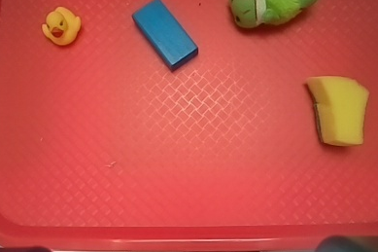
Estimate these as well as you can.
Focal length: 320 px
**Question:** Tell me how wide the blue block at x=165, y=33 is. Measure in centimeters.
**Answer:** 3.1

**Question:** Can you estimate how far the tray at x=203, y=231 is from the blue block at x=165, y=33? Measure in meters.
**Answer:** 0.177

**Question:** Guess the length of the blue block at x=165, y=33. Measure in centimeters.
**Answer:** 6.5

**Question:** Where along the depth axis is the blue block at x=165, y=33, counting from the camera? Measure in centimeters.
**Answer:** 28.5

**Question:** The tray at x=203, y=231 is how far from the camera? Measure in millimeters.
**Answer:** 275

